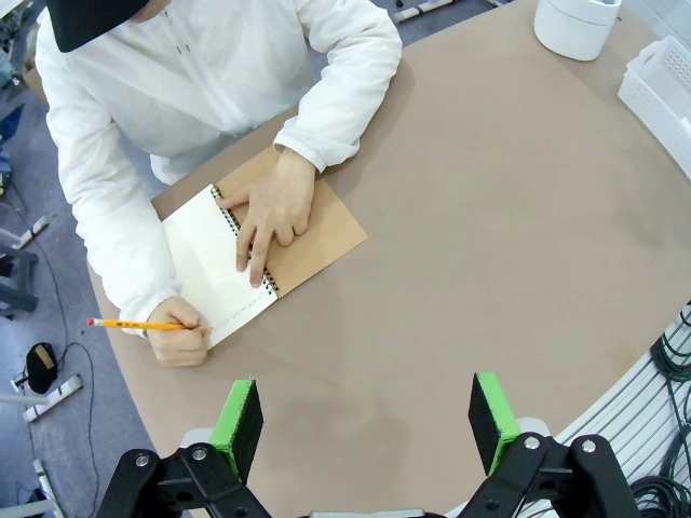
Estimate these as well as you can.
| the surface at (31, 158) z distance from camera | 182.3 centimetres. |
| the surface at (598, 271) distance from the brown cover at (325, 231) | 37.2 centimetres. |
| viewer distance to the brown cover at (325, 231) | 51.0 centimetres. |
